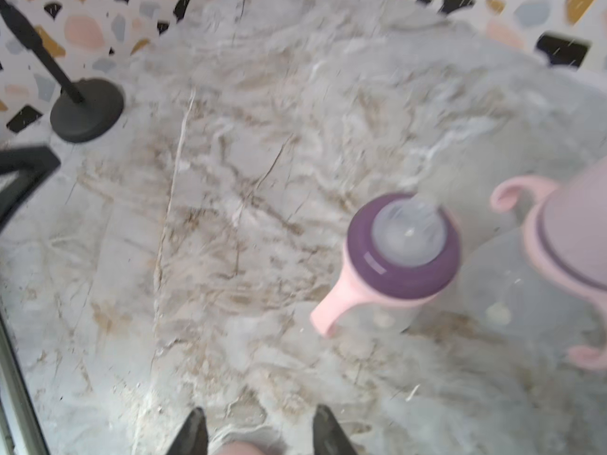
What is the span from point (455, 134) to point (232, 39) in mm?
363

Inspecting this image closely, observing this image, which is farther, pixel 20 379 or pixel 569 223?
pixel 20 379

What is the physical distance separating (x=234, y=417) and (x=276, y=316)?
0.318 feet

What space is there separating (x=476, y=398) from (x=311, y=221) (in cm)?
21.7

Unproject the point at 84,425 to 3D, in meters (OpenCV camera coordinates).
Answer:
(-0.221, 0.187, 0.283)

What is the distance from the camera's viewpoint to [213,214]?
0.380m

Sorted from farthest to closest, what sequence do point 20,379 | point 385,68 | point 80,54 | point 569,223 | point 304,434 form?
point 80,54 → point 385,68 → point 20,379 → point 304,434 → point 569,223

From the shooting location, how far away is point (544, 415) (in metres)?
0.286

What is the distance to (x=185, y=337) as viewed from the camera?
31.9 centimetres

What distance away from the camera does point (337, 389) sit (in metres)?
0.296

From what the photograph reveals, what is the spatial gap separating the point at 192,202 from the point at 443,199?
294 millimetres

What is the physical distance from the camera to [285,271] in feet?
1.137

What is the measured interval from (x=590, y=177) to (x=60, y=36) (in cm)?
68.4

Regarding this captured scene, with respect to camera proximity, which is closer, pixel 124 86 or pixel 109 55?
pixel 124 86

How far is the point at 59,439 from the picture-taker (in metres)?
0.277

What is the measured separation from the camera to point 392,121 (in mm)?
427

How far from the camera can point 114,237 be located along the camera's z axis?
14.67 inches

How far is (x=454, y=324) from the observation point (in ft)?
1.048

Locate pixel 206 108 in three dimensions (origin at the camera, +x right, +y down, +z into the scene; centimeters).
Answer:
(-14.5, -16.1, 45.6)

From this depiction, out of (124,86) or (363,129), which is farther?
(124,86)

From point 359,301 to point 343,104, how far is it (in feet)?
0.997

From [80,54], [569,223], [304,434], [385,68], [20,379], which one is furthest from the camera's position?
[80,54]

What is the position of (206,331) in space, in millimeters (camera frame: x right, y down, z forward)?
(-105, 103, 321)
